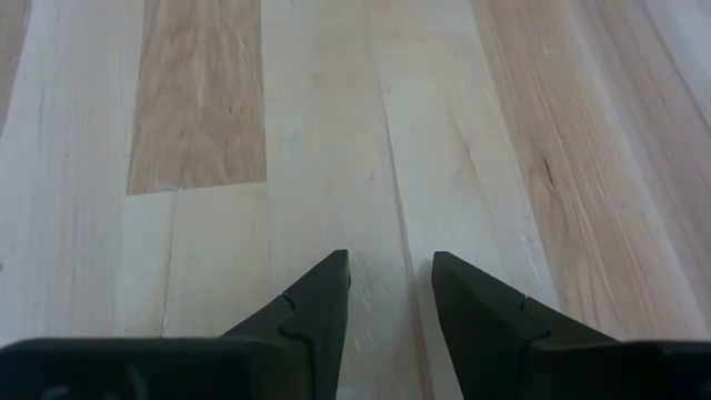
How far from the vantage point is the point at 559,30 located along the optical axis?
0.150 metres

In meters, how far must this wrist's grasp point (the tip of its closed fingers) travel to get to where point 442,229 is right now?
0.022

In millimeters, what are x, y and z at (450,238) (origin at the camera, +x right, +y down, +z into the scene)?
(30, 12, 118)

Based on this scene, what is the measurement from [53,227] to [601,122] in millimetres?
193

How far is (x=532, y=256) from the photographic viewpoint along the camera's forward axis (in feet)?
0.382

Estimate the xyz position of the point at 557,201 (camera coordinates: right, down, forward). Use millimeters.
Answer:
(68, 0, 123)

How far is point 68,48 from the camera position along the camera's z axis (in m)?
0.138

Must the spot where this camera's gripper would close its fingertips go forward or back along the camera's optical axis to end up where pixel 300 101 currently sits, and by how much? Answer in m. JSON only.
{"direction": "forward", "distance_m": 0.025}

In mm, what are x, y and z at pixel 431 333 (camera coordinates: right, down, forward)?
(22, 39, 107)

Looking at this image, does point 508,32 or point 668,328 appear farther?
point 508,32

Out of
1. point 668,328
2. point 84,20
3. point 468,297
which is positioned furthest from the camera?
point 84,20

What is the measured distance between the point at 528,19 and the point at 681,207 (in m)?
0.092

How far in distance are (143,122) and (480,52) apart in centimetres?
13.0

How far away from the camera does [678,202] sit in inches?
4.90

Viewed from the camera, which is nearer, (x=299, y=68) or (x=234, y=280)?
(x=234, y=280)

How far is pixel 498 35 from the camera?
148 mm

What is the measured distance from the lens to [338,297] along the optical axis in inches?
3.27

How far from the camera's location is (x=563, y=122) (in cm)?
13.4

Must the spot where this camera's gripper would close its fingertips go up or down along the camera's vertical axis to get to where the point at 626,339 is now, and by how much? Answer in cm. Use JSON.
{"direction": "down", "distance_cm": 2.3}

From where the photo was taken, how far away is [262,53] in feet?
0.462

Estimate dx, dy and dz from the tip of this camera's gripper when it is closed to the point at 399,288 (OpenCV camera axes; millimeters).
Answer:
(3, 8, 2)

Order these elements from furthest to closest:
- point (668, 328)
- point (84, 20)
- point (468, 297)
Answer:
point (84, 20) → point (668, 328) → point (468, 297)

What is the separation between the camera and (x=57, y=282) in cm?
10.8

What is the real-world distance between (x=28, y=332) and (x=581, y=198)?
6.97 inches

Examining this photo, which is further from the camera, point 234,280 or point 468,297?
point 234,280

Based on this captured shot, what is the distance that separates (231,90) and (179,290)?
7.3cm

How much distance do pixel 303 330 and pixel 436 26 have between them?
0.443 ft
